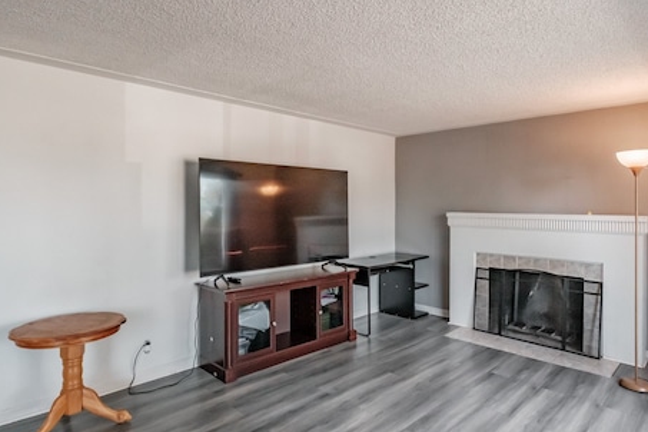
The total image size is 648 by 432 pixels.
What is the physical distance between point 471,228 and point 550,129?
127 cm

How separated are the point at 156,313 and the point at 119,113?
1546 mm

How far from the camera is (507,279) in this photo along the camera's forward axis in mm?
4011

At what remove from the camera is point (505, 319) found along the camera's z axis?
13.2ft

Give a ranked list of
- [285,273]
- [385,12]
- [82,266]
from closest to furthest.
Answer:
[385,12], [82,266], [285,273]

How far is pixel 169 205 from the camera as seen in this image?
3285 millimetres

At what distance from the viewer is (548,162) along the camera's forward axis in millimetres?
3906

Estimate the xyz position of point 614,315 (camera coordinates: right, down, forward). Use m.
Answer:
(2.50, 0.85, 3.32)

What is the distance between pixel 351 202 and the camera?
474cm

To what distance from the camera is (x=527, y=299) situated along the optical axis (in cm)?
391

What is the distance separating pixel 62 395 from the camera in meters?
2.50

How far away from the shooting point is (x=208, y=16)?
195 centimetres

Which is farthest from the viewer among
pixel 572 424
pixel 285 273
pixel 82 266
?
pixel 285 273

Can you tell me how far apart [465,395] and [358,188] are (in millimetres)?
2610

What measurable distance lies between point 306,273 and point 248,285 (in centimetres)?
74

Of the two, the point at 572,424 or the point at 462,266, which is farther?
the point at 462,266

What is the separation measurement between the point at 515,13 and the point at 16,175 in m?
3.04

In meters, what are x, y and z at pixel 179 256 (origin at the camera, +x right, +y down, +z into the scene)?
(-1.16, 0.32, 3.35)

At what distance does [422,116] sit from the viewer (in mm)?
4008

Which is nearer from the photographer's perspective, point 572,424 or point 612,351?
point 572,424

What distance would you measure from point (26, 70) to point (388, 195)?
3810 mm

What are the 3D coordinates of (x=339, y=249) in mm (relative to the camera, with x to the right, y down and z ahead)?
(177, 346, 4215)

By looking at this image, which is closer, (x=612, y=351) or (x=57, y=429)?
(x=57, y=429)
